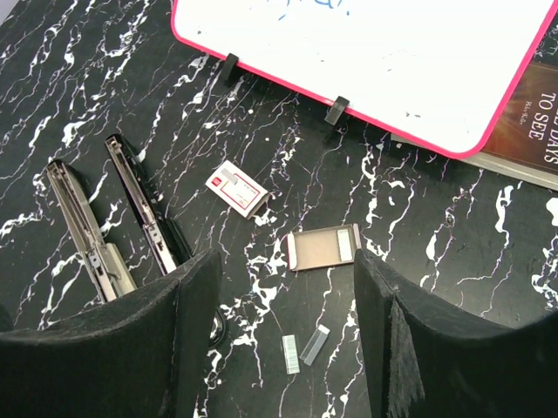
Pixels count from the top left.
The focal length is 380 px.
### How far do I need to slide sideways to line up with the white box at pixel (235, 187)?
6.8 centimeters left

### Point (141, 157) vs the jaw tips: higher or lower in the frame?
Higher

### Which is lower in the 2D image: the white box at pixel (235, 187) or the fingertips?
The fingertips

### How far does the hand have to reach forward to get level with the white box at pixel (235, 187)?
Around 21.7 centimeters

